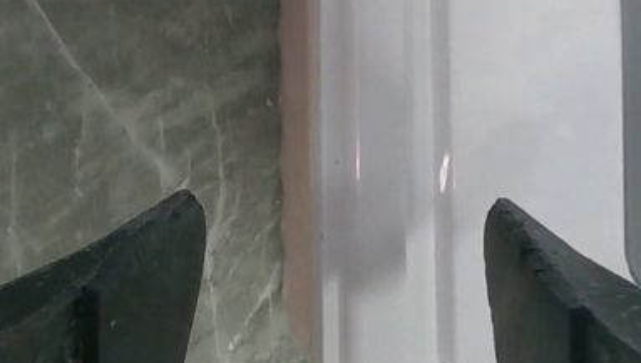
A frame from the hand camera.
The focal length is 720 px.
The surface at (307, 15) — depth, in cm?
19.0 cm.
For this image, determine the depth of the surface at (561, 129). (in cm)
20.0 cm.
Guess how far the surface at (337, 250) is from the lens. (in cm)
18.5 cm.
